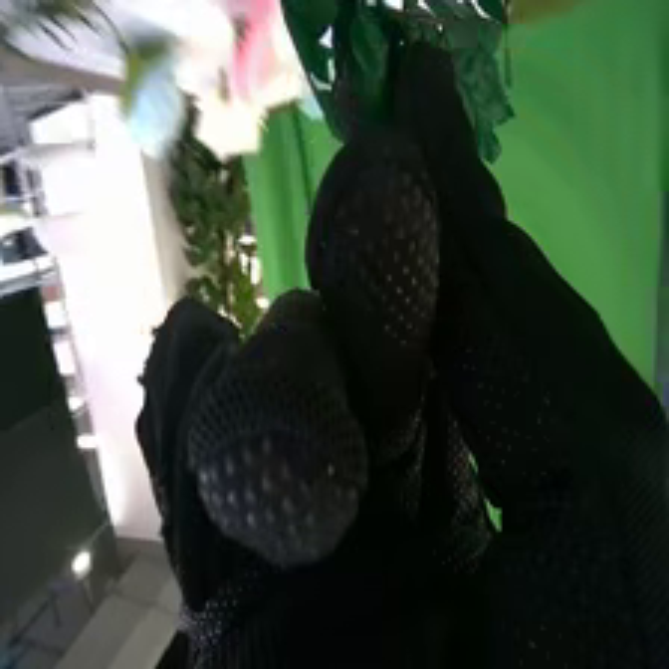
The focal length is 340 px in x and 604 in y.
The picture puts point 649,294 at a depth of 1.08 metres.
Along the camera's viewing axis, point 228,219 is 2.96 metres out.
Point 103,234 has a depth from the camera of 2.73 metres.
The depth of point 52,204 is 2.88 metres.
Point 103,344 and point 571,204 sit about 3.51 metres from each other.
